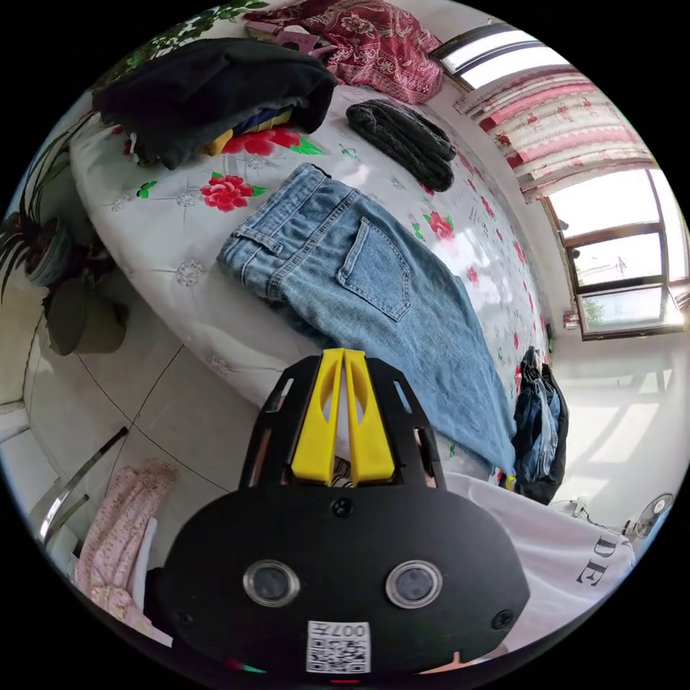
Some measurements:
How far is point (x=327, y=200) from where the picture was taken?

Roughly 28.0 centimeters from the viewpoint.

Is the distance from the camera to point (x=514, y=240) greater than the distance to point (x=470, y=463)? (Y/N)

Y.

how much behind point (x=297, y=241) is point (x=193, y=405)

65.3 centimeters.

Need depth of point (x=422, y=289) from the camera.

Depth: 41.4 centimeters.

